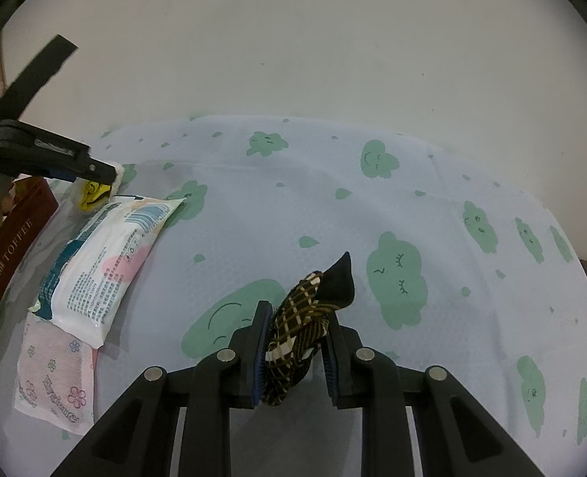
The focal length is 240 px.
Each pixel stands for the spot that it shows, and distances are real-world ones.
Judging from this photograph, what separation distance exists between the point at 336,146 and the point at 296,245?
15.4 centimetres

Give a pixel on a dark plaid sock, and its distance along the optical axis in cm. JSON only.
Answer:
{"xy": [303, 329], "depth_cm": 8.1}

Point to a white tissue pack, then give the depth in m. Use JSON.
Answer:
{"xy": [107, 262], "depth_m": 0.119}

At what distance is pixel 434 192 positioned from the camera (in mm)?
218

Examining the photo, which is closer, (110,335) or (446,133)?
(110,335)

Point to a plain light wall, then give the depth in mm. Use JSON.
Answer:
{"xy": [297, 48], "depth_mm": 236}

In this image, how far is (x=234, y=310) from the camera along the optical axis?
13.3cm

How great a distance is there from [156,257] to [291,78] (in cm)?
26.5

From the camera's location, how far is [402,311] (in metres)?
0.133

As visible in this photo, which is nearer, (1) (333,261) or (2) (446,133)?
(1) (333,261)

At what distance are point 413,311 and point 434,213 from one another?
10.8 cm

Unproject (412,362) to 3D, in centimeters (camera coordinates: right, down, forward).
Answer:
(6.6, 6.8, 11.1)

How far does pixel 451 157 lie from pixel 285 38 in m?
0.265

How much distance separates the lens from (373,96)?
262mm

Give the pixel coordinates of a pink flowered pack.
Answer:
(53, 381)

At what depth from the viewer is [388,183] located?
0.221 m

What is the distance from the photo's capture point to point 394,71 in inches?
9.07

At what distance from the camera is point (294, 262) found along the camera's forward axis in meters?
0.158

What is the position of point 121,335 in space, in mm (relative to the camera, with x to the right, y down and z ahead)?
(-106, 59, 114)

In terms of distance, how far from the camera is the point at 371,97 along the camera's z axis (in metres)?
0.265

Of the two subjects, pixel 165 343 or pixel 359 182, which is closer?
pixel 165 343
